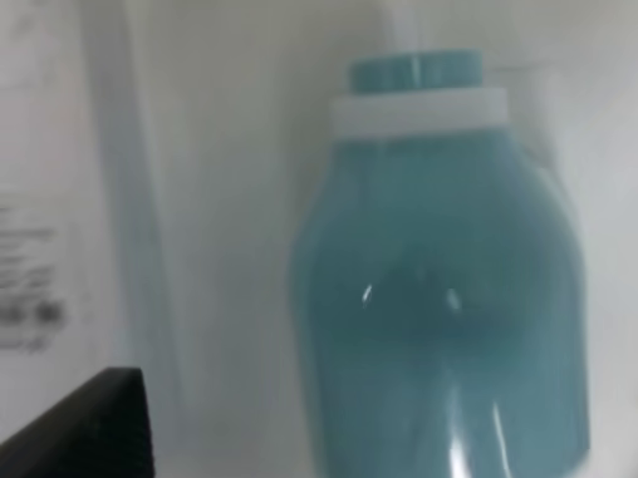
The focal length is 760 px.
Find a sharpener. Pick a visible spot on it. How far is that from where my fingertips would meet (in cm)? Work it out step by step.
Where the fingertips would meet: at (420, 419), depth ≈ 12.0 cm
Sharpener: at (440, 302), depth ≈ 20.5 cm
Ahead = object depth - fingertip depth = 20.5 - 12.0 = 8.5 cm
Right of the fingertips ≈ 0.7 cm
Down from the fingertips ≈ -1.0 cm
Distance = √(ahead² + right² + down²) = √(8.5² + 0.7² + (-1.0)²) = 8.6 cm
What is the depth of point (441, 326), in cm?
20.6
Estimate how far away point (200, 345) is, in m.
0.23
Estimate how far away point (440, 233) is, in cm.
20.3
